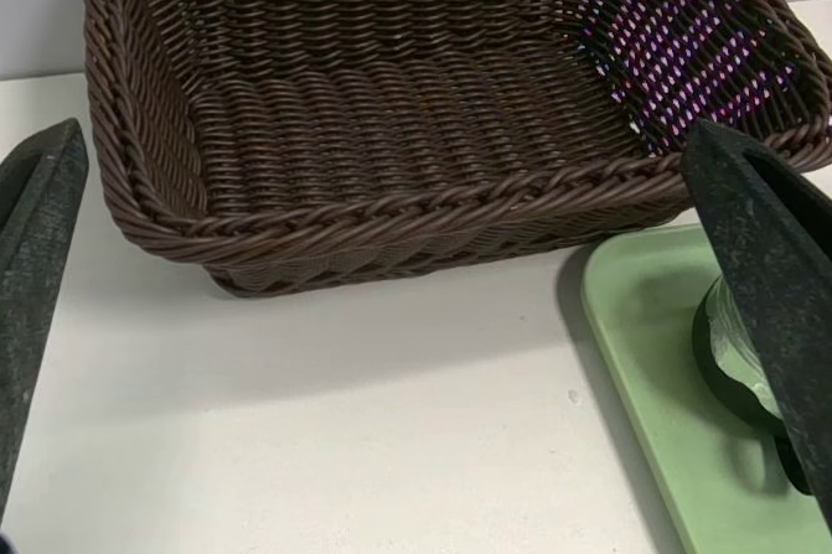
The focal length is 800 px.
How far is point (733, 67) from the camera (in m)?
0.368
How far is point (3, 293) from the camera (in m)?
0.086
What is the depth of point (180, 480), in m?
0.316
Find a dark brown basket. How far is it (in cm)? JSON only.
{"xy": [411, 61], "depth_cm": 45.2}
